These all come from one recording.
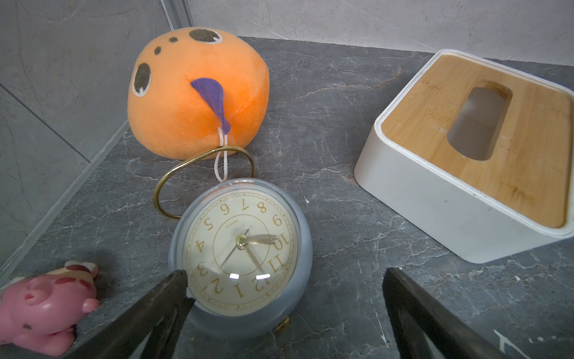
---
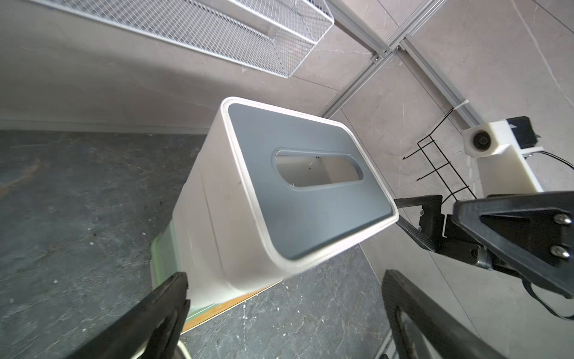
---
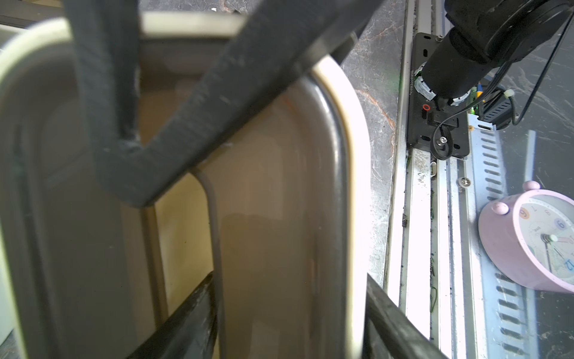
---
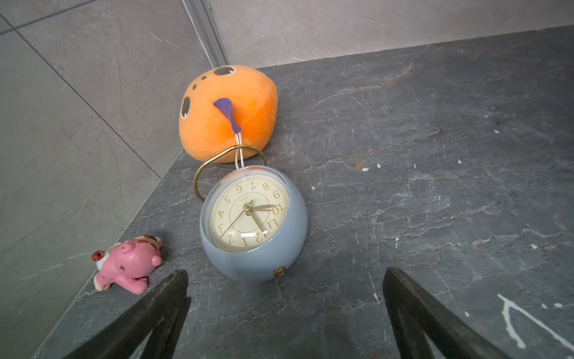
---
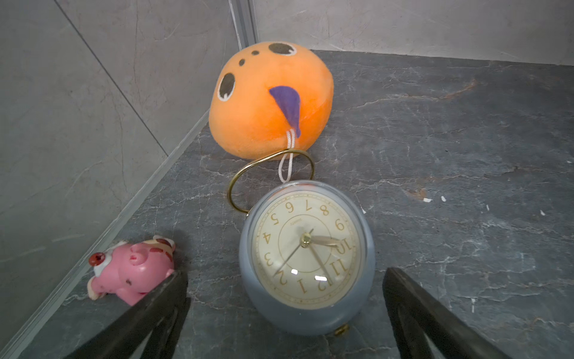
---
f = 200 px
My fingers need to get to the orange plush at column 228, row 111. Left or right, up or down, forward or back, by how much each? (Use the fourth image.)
2.1 inches left, 2.0 inches up and 5.0 inches forward in the hand's frame.
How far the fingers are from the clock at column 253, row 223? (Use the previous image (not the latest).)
The clock at column 253, row 223 is 2.4 inches away.
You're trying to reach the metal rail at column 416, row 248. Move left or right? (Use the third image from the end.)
I'd say right.
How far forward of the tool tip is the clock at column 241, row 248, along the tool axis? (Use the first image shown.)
0.7 inches in the pointing direction.
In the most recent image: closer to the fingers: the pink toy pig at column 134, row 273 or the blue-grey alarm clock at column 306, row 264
It would be the blue-grey alarm clock.
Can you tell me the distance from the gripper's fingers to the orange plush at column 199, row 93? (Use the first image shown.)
About 4.7 inches from the orange plush at column 199, row 93.
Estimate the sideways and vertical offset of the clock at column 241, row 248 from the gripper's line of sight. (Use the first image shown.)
Roughly 1.0 inches left and 0.1 inches up.
